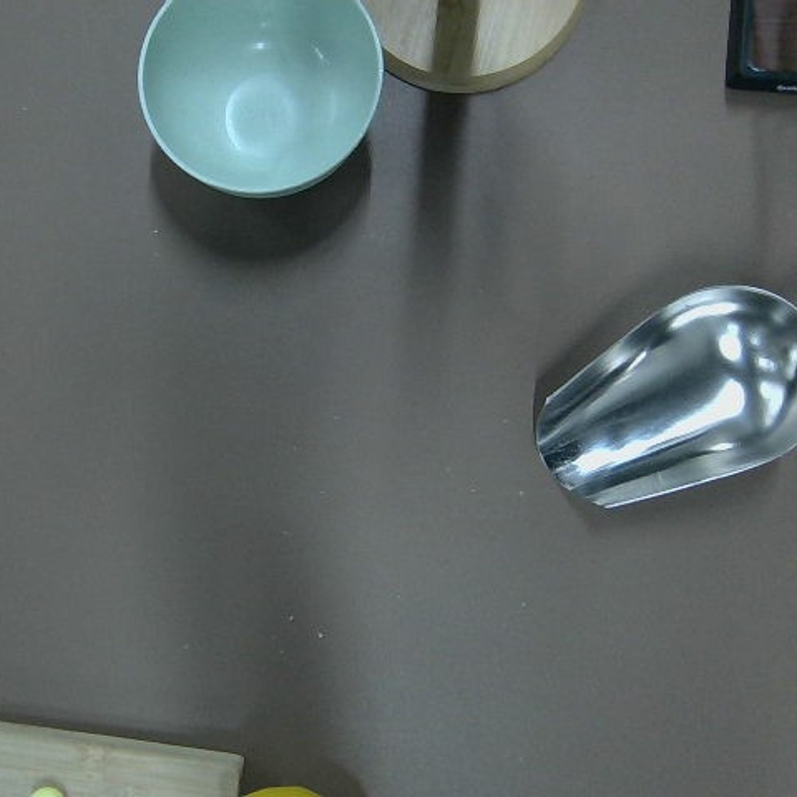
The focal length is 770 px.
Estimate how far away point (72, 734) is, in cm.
44.5
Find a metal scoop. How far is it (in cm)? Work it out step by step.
Location: (683, 415)
Opposite edges: (657, 311), (713, 479)
Size in the image = √((713 − 657)² + (479 − 311)²) = 177 px
Actual size ≈ 9.4 cm
Depth = focal length × actual size / size in the image = 770 × 9.4 / 177 = 40.9 cm
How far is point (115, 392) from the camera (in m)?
0.469
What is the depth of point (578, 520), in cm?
44.3
